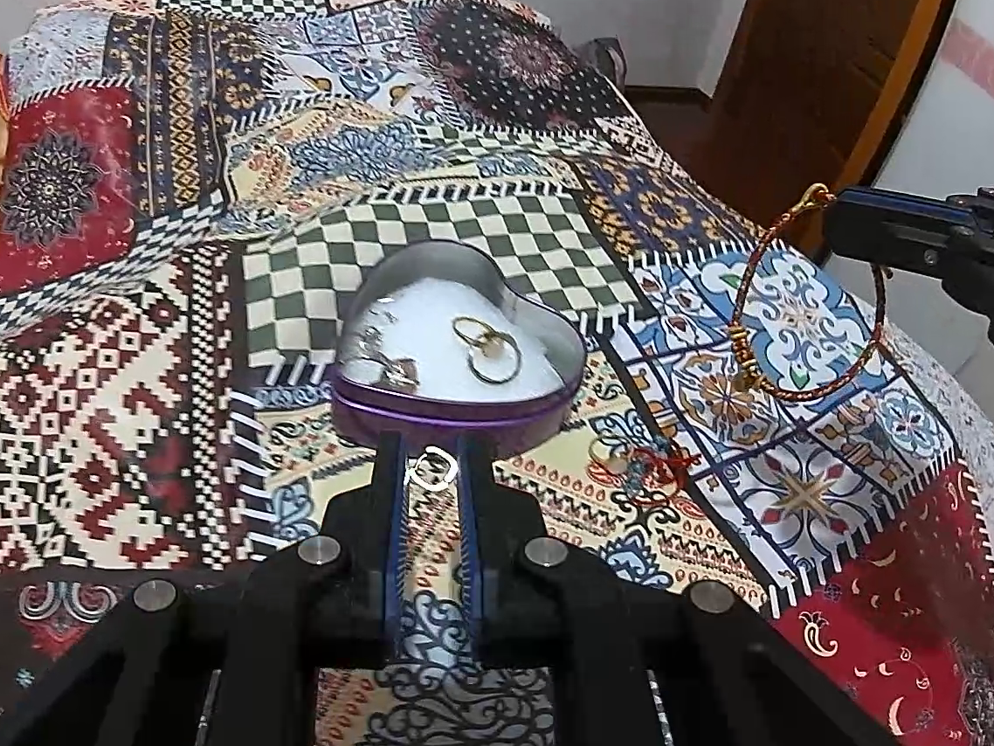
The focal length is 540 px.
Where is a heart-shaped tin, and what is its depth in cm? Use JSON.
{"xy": [399, 399], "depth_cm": 18.3}
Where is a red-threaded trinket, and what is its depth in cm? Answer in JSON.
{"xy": [647, 476], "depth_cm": 20.3}
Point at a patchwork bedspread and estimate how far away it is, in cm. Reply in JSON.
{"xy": [102, 362], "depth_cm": 20.7}
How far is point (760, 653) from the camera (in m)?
0.052
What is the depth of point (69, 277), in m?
0.378
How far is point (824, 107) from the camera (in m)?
1.382
